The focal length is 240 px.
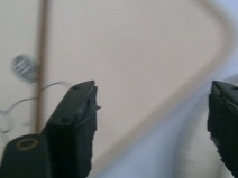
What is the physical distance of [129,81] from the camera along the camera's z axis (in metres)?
0.23

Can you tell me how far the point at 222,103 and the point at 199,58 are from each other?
156 millimetres

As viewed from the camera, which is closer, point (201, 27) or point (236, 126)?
point (236, 126)

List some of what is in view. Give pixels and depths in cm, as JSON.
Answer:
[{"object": "thin brown chopstick", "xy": [43, 24], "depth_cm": 24.5}, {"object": "beige tray", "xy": [225, 36], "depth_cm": 23.6}]

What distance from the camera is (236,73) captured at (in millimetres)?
230

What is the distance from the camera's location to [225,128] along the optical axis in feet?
0.28

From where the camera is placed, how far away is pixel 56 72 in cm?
23.1

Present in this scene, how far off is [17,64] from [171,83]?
0.476 ft

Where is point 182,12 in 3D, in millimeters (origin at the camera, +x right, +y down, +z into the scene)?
(66, -79, 247)

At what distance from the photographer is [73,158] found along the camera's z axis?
0.07 metres

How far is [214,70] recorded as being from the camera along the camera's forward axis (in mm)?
228

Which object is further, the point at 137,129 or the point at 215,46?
the point at 215,46

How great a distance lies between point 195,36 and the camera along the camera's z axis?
23.9cm

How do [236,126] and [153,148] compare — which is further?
[153,148]

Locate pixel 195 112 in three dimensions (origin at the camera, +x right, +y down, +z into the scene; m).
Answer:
(0.071, 0.022, 0.221)

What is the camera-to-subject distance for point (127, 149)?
0.21 m

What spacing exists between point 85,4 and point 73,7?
0.01m

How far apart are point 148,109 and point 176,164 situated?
0.175ft
